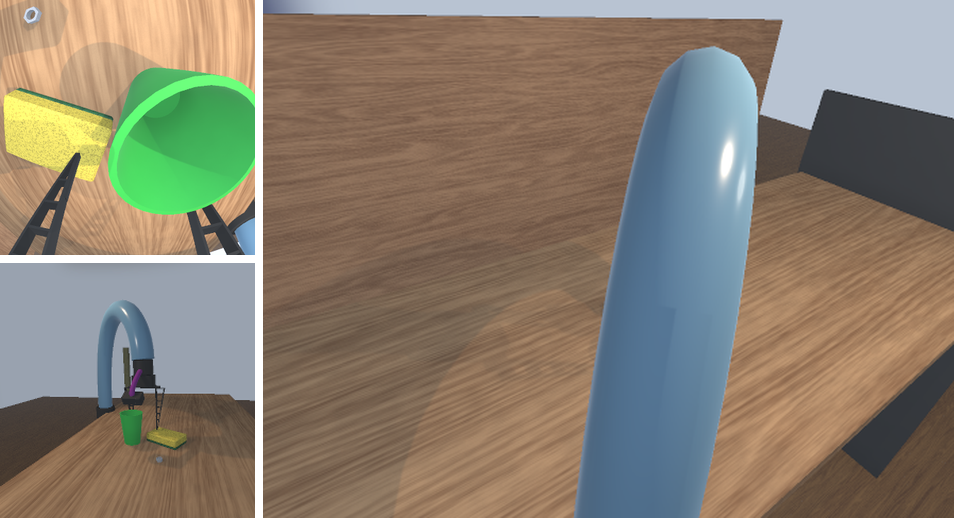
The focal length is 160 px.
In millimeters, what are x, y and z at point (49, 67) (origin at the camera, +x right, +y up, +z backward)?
(-66, 51, -118)

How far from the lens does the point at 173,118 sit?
5.07 inches

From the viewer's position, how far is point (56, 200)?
0.202 m

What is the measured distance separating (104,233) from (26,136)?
9.29 inches

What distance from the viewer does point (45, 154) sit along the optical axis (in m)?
0.130

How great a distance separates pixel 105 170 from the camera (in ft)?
0.566

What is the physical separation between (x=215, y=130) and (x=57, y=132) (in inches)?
4.42

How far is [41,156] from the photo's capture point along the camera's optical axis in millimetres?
131

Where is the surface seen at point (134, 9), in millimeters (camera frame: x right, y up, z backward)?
(6, 90, -99)

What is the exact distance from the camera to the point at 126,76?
0.126 meters

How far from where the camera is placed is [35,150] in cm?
12.7

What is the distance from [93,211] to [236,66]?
256 millimetres

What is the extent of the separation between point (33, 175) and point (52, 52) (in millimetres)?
154

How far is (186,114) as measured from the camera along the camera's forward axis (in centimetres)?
11.8

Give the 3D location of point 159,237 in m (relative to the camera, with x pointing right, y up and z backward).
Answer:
(0.066, -0.223, -0.269)

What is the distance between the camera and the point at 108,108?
0.138 m

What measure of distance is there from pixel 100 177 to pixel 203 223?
235 millimetres
